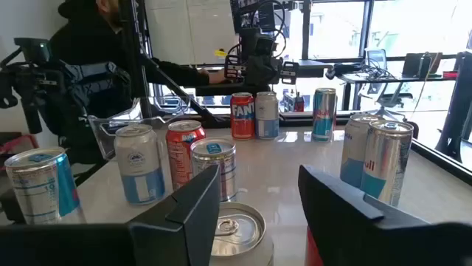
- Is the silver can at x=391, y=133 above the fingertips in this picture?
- yes
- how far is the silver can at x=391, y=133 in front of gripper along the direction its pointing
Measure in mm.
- about 196 mm
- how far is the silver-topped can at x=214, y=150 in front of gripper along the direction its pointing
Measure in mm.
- about 149 mm
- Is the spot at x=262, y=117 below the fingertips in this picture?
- no
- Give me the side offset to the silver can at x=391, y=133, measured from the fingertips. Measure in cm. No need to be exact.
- 19 cm right
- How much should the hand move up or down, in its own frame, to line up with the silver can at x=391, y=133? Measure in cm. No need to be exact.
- 5 cm down
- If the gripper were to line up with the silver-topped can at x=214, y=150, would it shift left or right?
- left
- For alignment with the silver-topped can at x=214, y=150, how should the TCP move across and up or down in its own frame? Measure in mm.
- 40 mm left; 55 mm down
